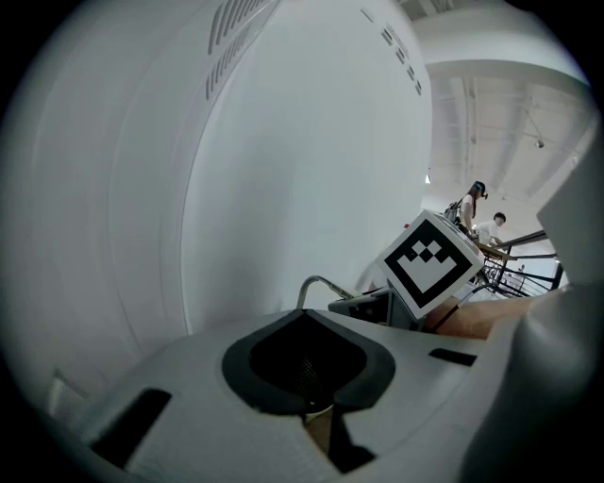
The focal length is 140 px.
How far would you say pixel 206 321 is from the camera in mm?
257

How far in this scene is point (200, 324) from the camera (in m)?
0.251

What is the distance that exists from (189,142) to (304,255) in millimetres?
326

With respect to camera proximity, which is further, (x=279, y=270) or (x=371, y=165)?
(x=371, y=165)

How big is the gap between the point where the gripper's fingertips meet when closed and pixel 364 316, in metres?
0.084

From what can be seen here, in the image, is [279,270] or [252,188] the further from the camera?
[279,270]

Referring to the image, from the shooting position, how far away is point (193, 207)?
0.193 metres

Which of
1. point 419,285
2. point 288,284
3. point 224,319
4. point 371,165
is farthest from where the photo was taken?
point 371,165

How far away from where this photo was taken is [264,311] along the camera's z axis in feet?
1.136

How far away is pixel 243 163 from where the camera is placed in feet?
0.707

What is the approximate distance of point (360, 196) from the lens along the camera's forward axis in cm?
41.6

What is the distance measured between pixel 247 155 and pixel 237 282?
0.246m

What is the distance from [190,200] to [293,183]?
7.50 inches

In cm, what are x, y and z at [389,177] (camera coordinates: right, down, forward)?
(35.1, -24.7, 48.8)

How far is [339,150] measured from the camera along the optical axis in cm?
31.8

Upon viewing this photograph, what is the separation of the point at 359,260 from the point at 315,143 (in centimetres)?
43.8

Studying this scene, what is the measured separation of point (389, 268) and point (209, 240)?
0.260 meters

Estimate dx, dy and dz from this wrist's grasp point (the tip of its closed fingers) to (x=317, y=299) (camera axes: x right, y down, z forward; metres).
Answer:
(0.048, 0.149, 0.349)

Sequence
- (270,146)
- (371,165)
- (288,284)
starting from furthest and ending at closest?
(371,165) → (288,284) → (270,146)

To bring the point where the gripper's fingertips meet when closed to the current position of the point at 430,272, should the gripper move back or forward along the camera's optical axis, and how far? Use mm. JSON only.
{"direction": "back", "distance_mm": 31}

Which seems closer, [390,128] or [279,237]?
[279,237]

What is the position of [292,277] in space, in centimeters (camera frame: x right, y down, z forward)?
(-2.3, 9.9, 36.3)

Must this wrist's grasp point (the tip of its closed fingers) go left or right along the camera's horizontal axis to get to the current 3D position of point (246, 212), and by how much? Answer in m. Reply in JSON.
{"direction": "left", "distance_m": 0.106}

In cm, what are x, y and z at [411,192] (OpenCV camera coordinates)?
(61.8, -26.4, 66.4)

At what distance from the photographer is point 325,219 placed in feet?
1.188

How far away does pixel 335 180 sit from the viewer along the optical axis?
34.1 cm

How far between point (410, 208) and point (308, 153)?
76.8cm
